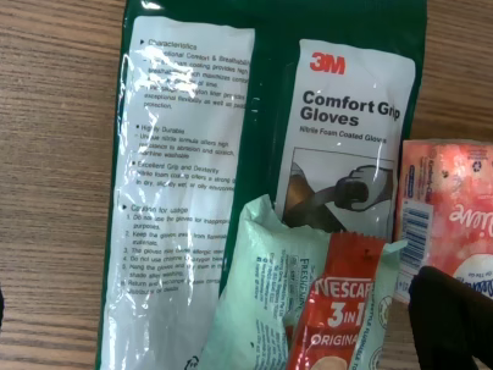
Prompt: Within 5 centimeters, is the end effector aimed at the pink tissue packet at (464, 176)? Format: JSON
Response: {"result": false}

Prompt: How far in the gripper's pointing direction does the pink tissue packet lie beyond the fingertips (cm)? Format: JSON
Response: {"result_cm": 7.2}

